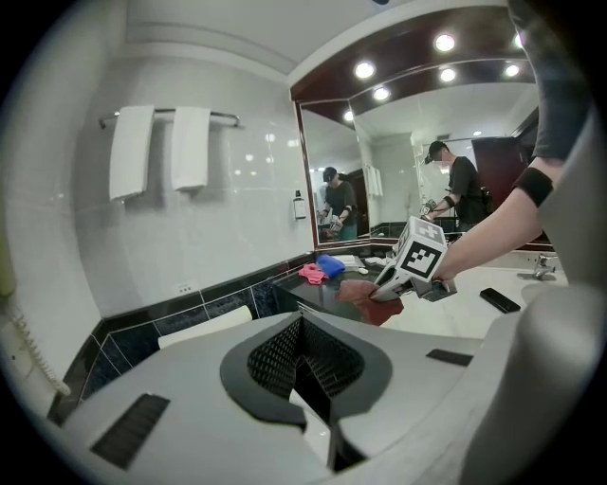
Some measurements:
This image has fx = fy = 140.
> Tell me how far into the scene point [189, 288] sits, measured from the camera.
That's 47.4 centimeters.
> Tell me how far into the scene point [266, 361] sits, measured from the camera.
That's 6.4 centimeters.
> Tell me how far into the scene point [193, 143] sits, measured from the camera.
That's 38.2 centimeters.
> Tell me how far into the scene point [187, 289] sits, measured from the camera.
That's 46.9 centimeters.
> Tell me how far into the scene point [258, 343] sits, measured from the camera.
That's 6.5 centimeters.
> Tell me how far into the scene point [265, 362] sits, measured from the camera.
That's 6.4 centimeters.
